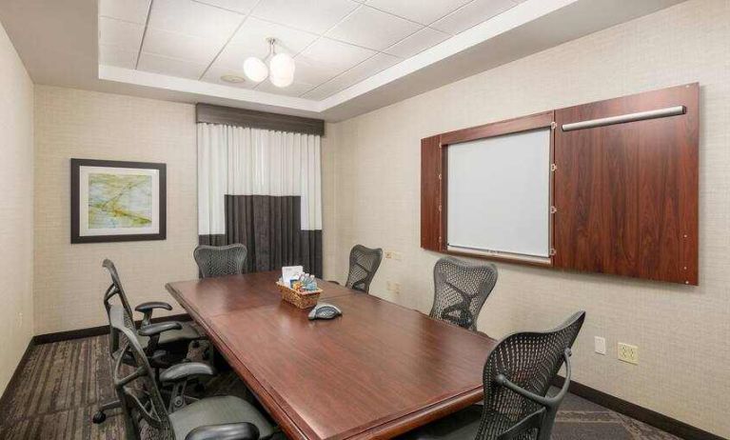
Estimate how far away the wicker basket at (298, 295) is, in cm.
255.7
